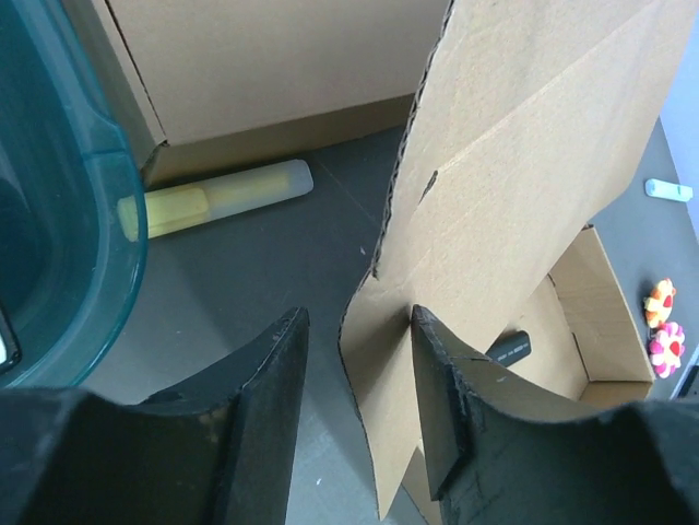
How far is the spot at <137, 143> from where the picture was taken? Report lengths in cm. No need to be exact.
=> 20
How far is the spot at <153, 303> from where the picture was taken? Report lengths in cm. No need to be exact.
=> 24
How far is the spot at <359, 190> from where the picture was taken? Report lengths in cm. No need to be exact.
=> 32
